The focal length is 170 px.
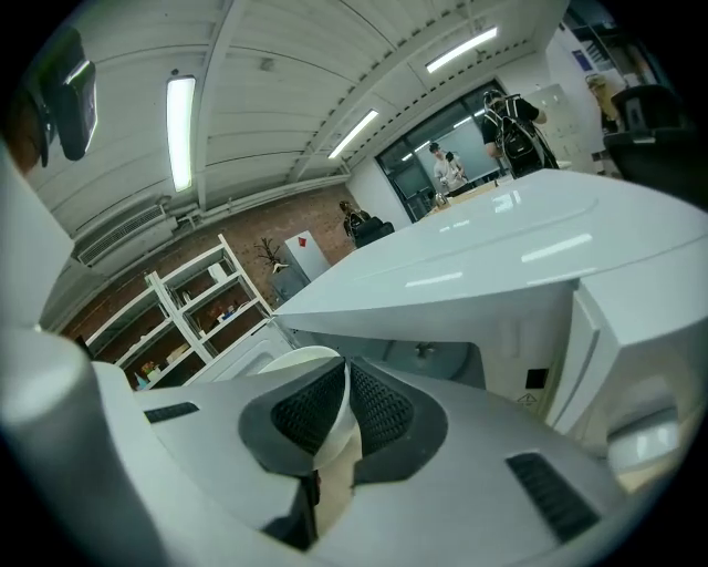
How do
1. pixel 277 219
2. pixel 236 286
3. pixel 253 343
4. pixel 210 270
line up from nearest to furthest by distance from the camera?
pixel 253 343
pixel 210 270
pixel 236 286
pixel 277 219

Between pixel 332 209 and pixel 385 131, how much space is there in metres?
2.33

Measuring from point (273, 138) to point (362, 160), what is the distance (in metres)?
2.71

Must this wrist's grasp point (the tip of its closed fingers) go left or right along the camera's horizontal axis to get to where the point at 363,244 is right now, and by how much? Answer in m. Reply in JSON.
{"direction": "right", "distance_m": 0.157}

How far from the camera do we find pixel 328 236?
12.435 ft

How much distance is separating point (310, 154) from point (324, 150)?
1.834ft

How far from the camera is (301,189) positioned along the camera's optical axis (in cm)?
336.1

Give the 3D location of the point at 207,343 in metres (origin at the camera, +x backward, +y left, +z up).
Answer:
(-1.925, 2.121, -0.992)

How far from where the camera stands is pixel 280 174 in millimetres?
2947

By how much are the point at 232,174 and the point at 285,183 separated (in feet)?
4.55

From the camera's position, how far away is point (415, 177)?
366.6 centimetres

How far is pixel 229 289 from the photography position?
2.32 meters

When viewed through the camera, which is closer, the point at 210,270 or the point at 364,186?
the point at 210,270

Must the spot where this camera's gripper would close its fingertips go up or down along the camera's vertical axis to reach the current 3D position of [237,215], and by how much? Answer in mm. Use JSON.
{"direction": "up", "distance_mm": 1189}

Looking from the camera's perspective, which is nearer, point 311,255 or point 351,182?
point 311,255

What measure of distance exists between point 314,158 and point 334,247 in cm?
199.3

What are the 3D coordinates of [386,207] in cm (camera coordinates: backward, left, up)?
(-434.5, -98.1, 190.1)

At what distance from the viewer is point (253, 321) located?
8.138ft

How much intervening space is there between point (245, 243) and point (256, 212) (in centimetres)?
68.5

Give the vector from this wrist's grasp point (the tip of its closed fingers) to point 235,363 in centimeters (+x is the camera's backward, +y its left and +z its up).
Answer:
(-11.1, 17.8, -8.6)

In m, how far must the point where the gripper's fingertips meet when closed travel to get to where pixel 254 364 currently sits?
0.22

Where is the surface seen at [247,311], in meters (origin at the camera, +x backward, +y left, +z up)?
(-2.442, 1.686, -0.568)

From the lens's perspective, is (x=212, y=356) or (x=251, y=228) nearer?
(x=212, y=356)

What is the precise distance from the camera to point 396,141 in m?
3.38

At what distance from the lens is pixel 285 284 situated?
2437mm

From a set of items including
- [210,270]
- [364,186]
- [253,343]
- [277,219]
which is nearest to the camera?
[253,343]

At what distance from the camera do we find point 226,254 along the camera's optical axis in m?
2.21
